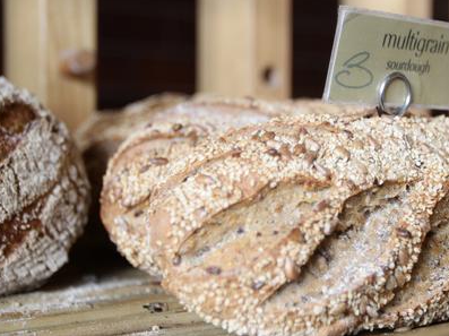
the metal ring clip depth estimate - 25.7 inches
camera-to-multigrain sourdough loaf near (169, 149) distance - 26.8 inches
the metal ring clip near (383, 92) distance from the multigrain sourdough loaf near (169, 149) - 5.3 inches
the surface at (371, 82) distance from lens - 25.6 inches
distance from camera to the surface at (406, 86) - 26.2 inches
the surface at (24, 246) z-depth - 26.5 inches
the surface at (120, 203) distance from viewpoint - 26.6 inches
